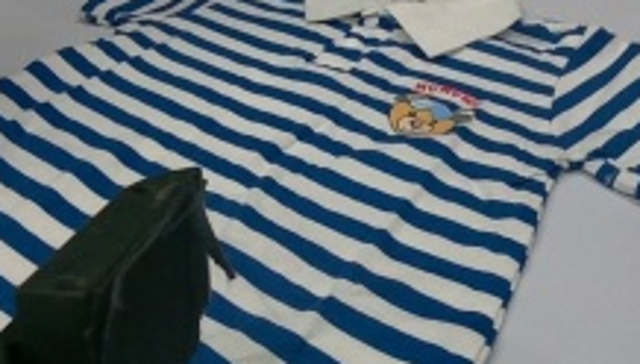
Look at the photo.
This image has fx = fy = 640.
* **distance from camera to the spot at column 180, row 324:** 0.087 m
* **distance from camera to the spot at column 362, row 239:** 0.236 m
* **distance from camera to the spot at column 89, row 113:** 0.318 m
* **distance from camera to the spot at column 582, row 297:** 0.207 m
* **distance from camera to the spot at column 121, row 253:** 0.073 m
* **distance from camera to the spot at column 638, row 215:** 0.235 m
